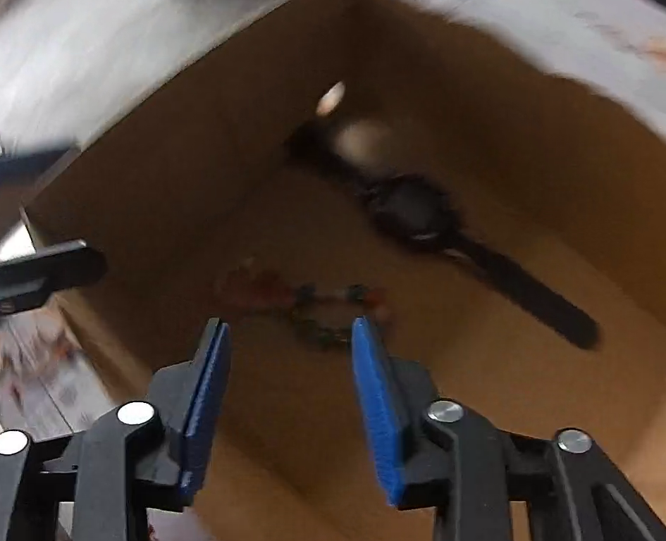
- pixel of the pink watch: No pink watch in this image
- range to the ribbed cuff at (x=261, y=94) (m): Not found
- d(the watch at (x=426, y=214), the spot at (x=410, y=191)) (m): 0.019
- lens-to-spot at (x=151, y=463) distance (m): 0.067
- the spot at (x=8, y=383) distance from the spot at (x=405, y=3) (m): 0.361
